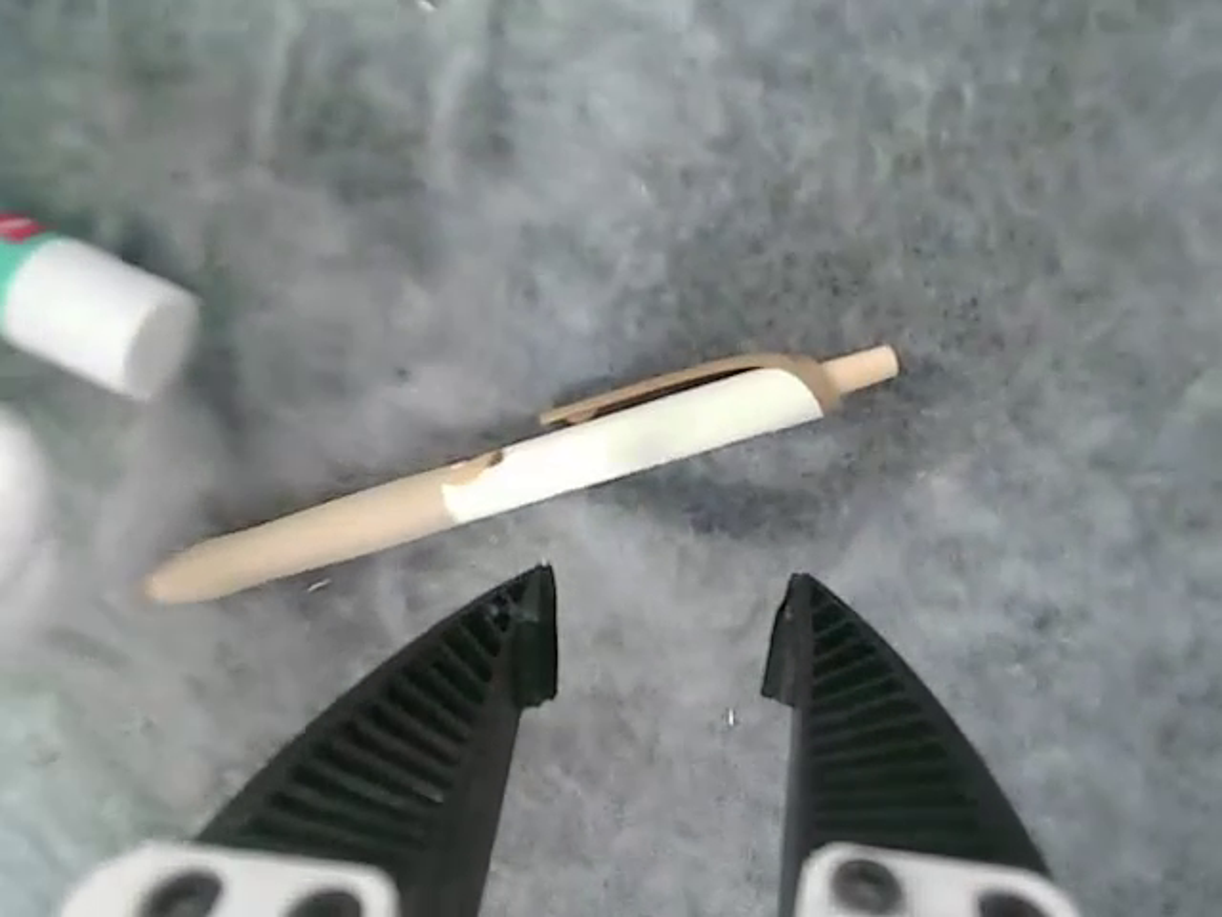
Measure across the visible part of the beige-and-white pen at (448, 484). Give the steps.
True span ≈ 15.1 cm
Opposite edges: (150, 573), (895, 351)
Apparent span = sqrt((895 - 150)^2 + (573 - 351)^2) = 777 px
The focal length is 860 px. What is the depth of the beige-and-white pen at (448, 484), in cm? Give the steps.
Distance from the camera = focal length * true span / apparent span = 860 * 15.1 / 777 = 16.7 cm
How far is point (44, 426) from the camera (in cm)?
17.1
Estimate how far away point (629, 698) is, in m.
0.172
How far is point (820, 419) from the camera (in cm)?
15.1
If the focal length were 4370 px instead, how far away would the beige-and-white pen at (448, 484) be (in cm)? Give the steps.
Distance from the camera = focal length * true span / apparent span = 4370 * 15.1 / 777 = 84.9 cm
